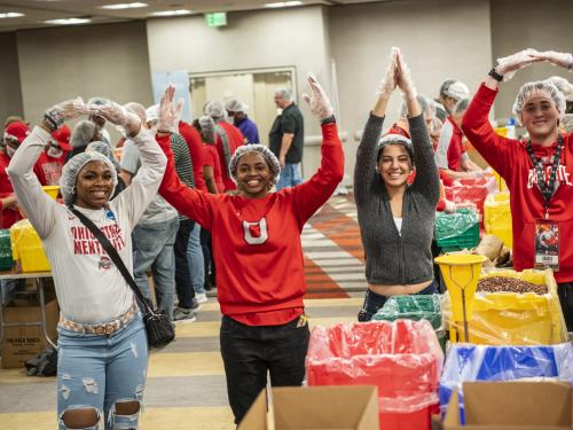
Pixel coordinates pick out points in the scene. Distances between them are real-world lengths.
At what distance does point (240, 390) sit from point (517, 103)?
173 centimetres

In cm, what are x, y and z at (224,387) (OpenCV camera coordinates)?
(-42, 117, 605)

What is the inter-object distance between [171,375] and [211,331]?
115cm

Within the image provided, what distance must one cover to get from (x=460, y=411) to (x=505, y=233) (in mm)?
4146

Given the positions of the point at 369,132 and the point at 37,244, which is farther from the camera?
the point at 37,244

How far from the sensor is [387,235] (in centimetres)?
395

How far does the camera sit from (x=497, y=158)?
12.4 feet

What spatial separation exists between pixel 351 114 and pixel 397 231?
556 inches

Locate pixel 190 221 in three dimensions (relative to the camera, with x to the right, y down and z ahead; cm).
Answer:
(-85, 6, 790)

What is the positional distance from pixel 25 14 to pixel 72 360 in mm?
12574

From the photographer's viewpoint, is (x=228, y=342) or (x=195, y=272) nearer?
(x=228, y=342)

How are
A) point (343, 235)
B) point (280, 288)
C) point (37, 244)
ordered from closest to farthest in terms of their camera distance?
point (280, 288) < point (37, 244) < point (343, 235)

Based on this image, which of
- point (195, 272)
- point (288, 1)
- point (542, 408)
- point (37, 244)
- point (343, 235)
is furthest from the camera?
point (288, 1)

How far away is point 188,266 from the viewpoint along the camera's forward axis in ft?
26.4

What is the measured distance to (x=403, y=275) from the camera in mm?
3949

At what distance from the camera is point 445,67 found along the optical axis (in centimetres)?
1724

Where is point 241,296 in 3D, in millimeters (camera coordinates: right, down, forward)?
(-188, 337, 3690)

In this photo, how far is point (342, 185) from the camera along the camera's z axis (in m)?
17.5

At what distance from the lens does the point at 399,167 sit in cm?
396

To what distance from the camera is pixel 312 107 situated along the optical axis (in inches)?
151

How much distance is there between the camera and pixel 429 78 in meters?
17.4

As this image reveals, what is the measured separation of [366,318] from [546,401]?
6.35 ft

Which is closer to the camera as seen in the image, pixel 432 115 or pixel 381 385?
pixel 381 385
